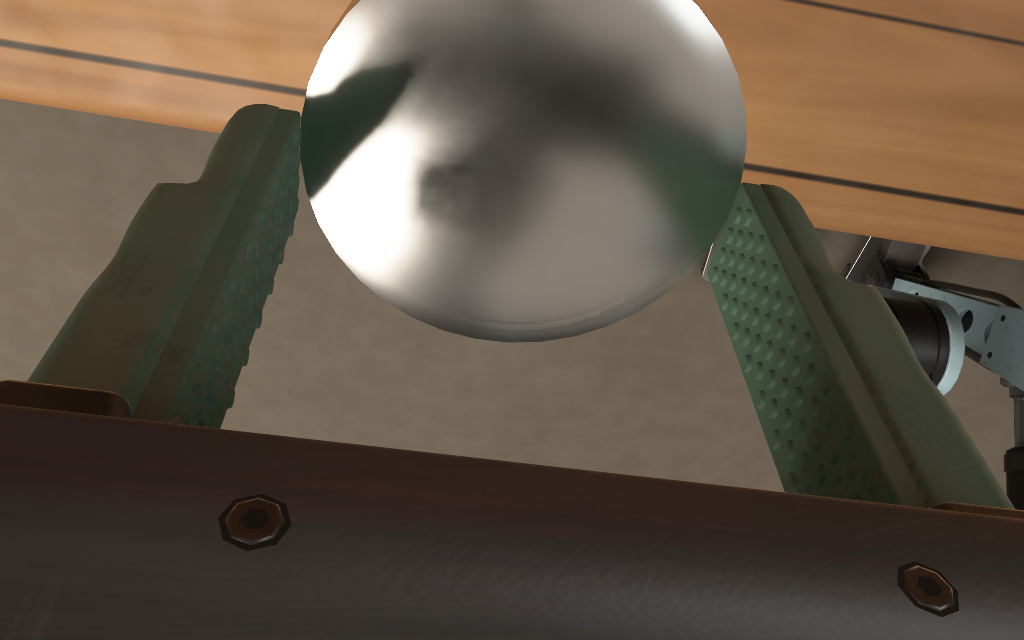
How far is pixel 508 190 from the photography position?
14.7 centimetres

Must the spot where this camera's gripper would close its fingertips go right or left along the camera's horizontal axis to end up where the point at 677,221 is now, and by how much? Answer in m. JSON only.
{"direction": "right", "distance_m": 0.028}

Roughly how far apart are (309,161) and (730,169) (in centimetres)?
7.2

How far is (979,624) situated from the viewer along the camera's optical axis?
0.208 feet

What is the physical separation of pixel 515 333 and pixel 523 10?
0.062 meters

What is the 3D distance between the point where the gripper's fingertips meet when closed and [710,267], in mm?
39

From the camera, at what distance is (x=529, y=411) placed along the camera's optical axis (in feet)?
4.699

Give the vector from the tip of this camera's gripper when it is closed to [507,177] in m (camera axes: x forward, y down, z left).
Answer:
(-0.006, -0.002, 0.002)

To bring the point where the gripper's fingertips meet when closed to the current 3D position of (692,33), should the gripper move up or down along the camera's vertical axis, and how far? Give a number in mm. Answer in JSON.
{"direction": "up", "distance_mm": 23}

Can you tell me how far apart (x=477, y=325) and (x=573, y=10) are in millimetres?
62

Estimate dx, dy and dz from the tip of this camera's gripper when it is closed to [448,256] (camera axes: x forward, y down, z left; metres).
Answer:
(0.004, 0.010, 0.012)

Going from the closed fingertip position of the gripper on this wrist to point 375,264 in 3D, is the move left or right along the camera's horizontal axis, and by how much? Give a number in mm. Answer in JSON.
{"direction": "left", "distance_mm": 26}

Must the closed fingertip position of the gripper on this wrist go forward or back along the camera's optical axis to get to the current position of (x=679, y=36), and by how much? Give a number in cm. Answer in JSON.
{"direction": "back", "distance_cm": 1.9}

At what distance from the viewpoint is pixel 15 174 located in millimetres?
1150

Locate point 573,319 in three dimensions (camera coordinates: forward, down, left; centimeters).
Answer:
(16.4, 0.0, -1.2)

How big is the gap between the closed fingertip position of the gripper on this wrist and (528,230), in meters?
0.006

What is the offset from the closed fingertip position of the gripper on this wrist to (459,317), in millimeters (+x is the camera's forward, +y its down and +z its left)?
(12, 21, 11)

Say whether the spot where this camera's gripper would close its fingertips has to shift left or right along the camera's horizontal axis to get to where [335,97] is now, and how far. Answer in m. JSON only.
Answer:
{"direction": "left", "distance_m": 0.029}

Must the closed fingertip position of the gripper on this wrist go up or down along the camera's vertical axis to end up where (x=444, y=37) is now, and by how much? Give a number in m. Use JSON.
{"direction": "up", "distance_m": 0.021}

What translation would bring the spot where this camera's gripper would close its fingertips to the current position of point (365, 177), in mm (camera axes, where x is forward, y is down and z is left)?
(-6, -2, 26)
